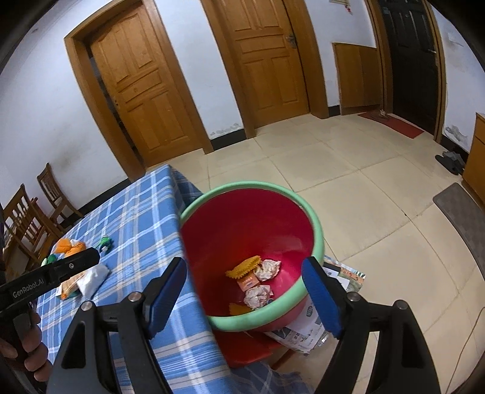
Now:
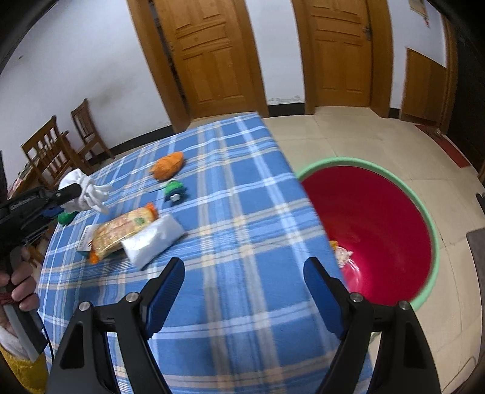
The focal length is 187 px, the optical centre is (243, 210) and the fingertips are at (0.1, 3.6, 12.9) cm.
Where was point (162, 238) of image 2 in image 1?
[96, 276]
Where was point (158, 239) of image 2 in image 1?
[94, 277]
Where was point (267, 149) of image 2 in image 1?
[162, 198]
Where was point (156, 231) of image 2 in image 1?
[91, 272]
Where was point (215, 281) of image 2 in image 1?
[122, 297]
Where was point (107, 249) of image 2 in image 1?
[70, 288]
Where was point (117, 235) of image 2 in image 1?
[74, 278]
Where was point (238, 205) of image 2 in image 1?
[137, 247]
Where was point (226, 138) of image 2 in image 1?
[140, 194]
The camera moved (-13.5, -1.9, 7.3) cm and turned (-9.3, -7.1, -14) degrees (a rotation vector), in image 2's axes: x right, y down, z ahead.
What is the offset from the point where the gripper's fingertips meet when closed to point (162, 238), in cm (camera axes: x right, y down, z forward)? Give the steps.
Same point in image 1: (96, 276)
Lens distortion: too large to triangulate
Estimated depth ≈ 17.4 cm
Right of the camera ≈ -8.2 cm
Down from the camera ≈ 2.8 cm
Offset = (right, down, depth) - fingertips = (-8.2, 2.8, 17.4) - (0.1, 3.6, 12.9) = (-8.3, -0.8, 4.5) cm
If I closed now, would that point be between the fingertips? no
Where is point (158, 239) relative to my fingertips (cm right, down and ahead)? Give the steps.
Same point in image 1: (94, 277)
Lens distortion: too large to triangulate
Estimated depth ≈ 17.2 cm
Right of the camera ≈ -8.5 cm
Down from the camera ≈ 2.9 cm
Offset = (right, down, depth) - fingertips = (-8.5, 2.9, 17.2) - (0.1, 3.6, 12.9) = (-8.6, -0.7, 4.3) cm
If I closed now, would that point be between the fingertips? no
